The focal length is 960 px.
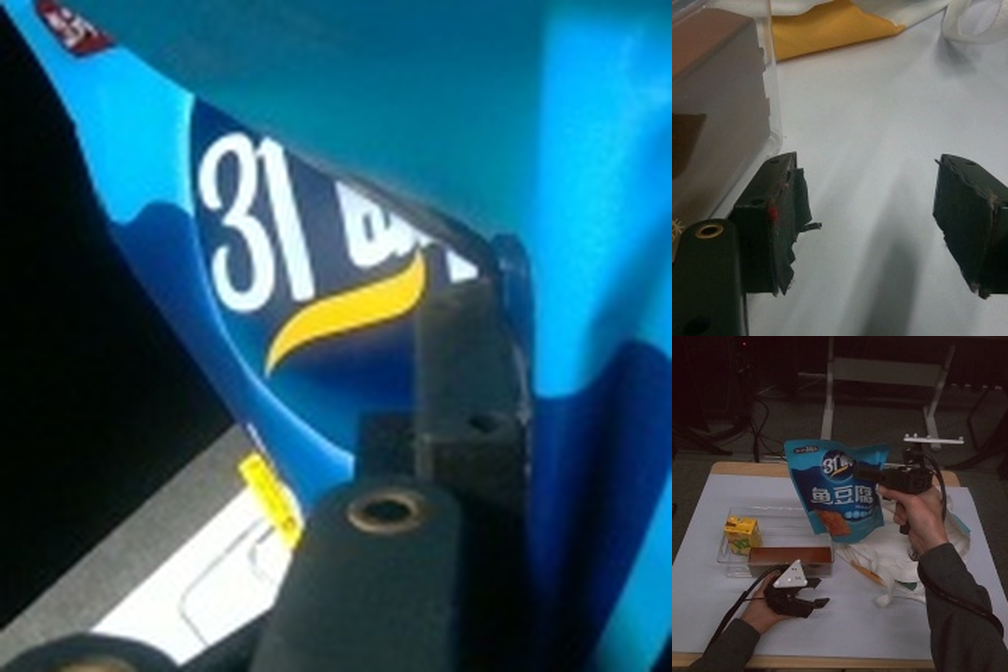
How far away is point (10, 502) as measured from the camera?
4.186 ft

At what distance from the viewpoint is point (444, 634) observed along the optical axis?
60mm

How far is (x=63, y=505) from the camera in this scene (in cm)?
131.9

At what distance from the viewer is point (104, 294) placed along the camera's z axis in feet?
4.08

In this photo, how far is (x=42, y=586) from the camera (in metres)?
1.34

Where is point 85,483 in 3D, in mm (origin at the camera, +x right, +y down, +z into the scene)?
(-333, 199, 1326)

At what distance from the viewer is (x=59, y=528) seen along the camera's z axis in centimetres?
132.8

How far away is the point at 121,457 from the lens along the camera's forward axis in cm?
133.9

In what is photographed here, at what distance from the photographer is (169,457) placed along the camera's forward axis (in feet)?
4.53

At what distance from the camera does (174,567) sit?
56.0cm
